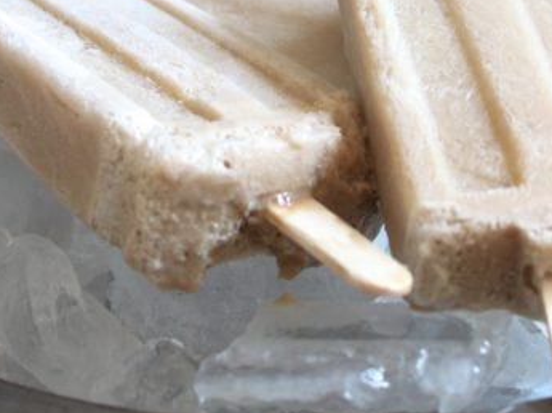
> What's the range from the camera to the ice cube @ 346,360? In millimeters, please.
555
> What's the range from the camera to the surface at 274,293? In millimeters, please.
576
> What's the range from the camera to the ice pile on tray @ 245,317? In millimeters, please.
571
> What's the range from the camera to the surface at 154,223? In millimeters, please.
550
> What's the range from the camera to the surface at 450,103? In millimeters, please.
562
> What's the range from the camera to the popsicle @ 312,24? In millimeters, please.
609
